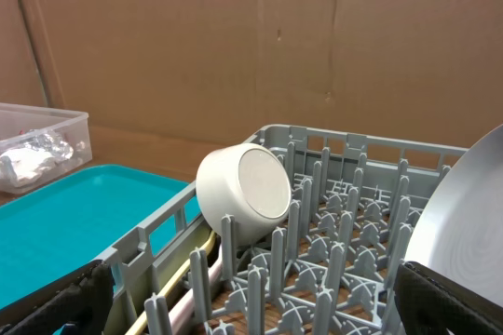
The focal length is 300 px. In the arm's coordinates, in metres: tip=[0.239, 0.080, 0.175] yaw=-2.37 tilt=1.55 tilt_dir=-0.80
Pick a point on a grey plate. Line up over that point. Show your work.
Grey plate: pixel (482, 238)
Going straight down, the gripper lands: below the image
Gap right in the image ≈ 0.179 m
Gap up in the image ≈ 0.117 m
Image right, in the arm's axes = (cos(yaw), sin(yaw)) = (cos(-2.37), sin(-2.37)) = (-0.717, -0.697)
Image up, in the arm's axes = (-sin(yaw), cos(yaw)) = (0.697, -0.717)
Move = gap right × image right + gap up × image up = 0.179 × (-0.717, -0.697) + 0.117 × (0.697, -0.717) = (-0.047, -0.209) m
Target = tip + move = (0.239, 0.080) + (-0.047, -0.209) = (0.192, -0.129) m
Length of the move = √((-0.047)² + (-0.209)²) = 0.214 m
Lined up before moving (within 0.02 m)? 0.214 ≥ 0.02, so no
